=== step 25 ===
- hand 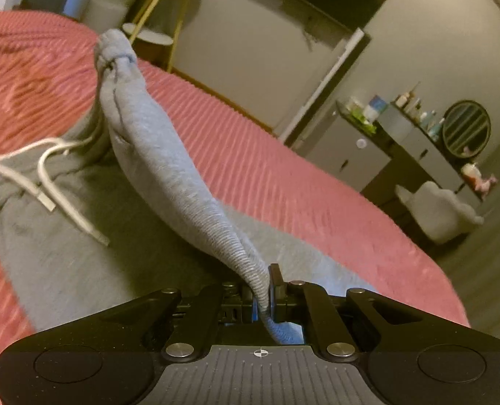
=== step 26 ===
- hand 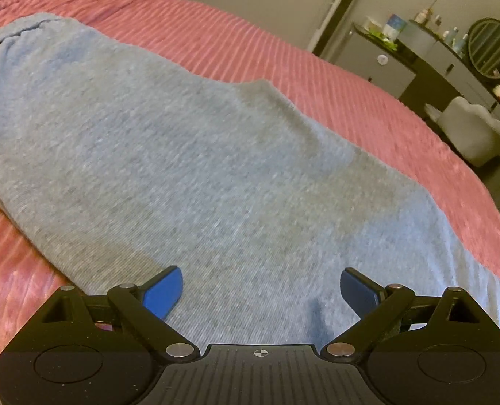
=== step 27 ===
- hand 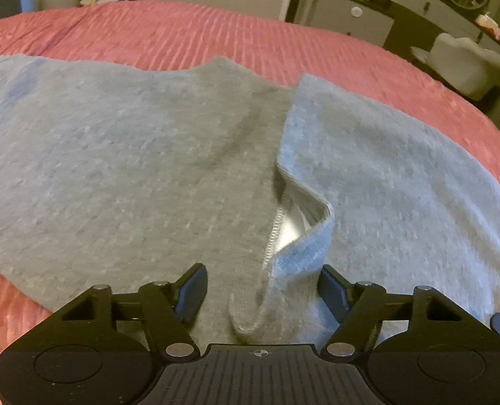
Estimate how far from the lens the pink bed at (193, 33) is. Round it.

1 foot

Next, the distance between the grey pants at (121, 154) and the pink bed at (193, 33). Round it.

1 foot

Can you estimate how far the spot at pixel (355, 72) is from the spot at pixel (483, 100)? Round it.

5 feet

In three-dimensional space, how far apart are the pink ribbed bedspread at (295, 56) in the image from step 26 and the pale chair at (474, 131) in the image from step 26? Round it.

4 feet

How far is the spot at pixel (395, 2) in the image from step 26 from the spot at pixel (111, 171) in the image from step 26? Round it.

6 feet

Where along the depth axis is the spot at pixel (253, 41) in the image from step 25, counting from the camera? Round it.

6 feet

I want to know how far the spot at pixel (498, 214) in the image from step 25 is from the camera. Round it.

4 feet

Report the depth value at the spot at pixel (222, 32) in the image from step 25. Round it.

6 feet

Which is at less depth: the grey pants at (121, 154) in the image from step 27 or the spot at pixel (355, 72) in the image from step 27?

the grey pants at (121, 154) in the image from step 27

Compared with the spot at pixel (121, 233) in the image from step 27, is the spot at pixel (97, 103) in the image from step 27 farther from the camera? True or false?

true

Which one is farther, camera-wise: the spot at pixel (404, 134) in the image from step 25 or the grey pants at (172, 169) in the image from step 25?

the spot at pixel (404, 134) in the image from step 25

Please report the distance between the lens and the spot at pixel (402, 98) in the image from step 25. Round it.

5 feet

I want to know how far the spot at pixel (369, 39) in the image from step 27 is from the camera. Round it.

4 feet

